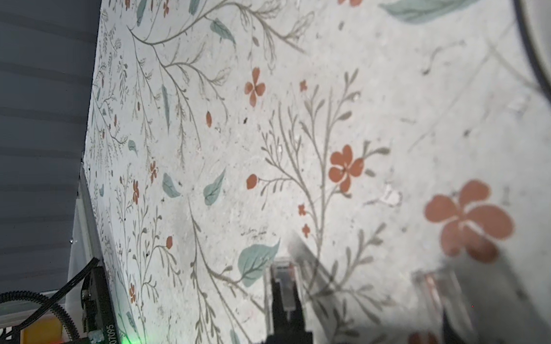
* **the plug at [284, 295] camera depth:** 9.1 cm.
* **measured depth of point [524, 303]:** 5.8 cm.
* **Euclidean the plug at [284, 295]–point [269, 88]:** 7.2 cm.
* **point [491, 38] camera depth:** 6.4 cm.
